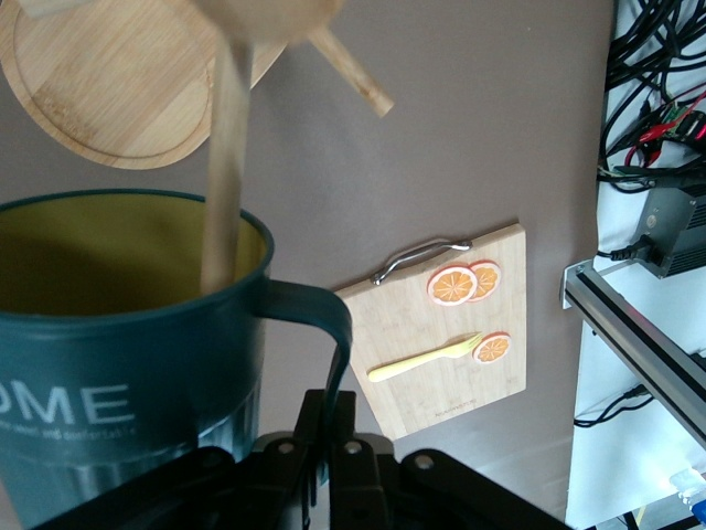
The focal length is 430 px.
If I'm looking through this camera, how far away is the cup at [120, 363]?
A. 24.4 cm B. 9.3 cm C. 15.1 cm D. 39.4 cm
B. 9.3 cm

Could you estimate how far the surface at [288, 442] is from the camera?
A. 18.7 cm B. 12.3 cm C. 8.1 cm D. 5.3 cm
B. 12.3 cm

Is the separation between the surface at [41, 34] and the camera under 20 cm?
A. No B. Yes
A. No

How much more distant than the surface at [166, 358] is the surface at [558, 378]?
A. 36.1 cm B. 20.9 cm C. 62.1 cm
C. 62.1 cm

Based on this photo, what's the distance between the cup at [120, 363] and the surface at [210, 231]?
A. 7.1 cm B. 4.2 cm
B. 4.2 cm

